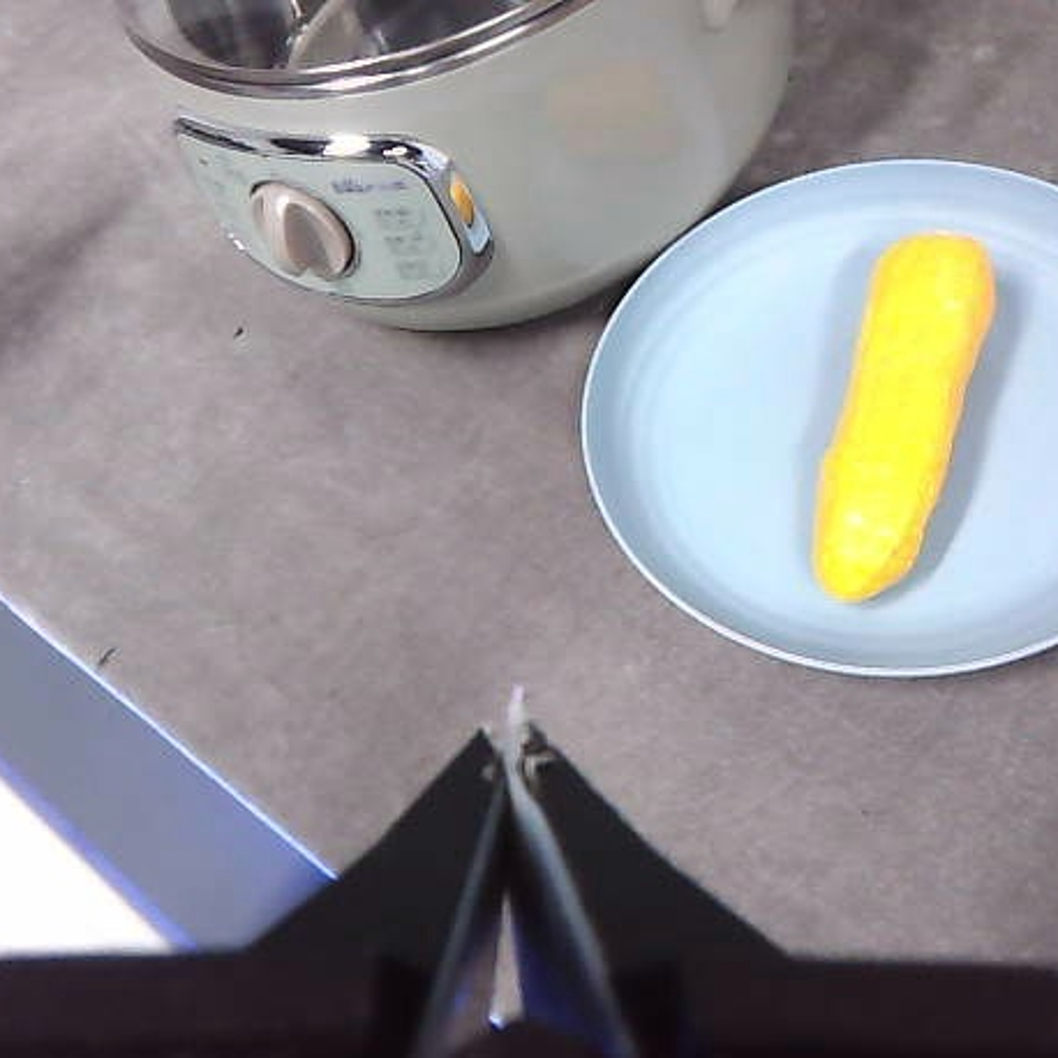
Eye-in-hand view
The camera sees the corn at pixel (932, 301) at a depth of 33.5 cm.
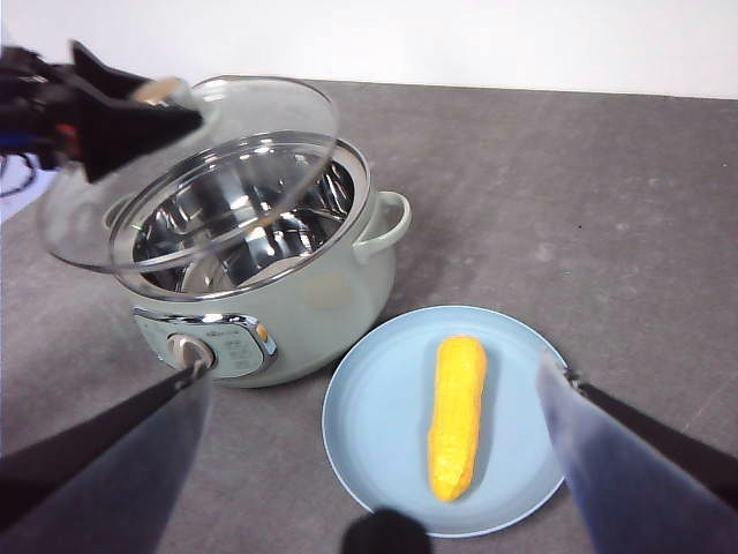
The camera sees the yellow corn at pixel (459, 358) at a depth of 41.1 cm.
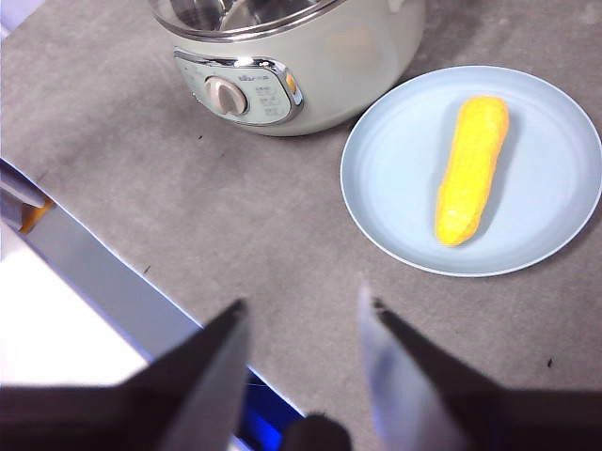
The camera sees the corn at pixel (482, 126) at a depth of 33.3 cm.
